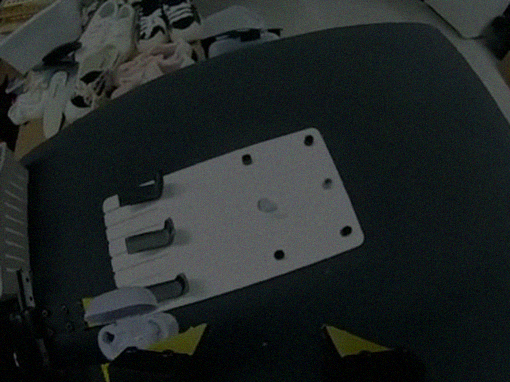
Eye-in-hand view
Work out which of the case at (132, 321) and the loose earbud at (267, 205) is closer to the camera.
Looks like the case.
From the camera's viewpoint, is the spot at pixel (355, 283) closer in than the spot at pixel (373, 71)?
yes
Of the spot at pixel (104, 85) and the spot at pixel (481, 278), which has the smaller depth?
The spot at pixel (481, 278) is the nearer one.
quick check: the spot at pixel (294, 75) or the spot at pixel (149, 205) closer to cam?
The spot at pixel (149, 205) is closer to the camera.
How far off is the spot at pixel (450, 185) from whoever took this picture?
Somewhere near 0.331 m.
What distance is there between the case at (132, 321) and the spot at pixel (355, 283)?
It's about 0.246 m.
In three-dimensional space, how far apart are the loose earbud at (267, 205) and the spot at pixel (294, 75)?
Around 0.221 m.
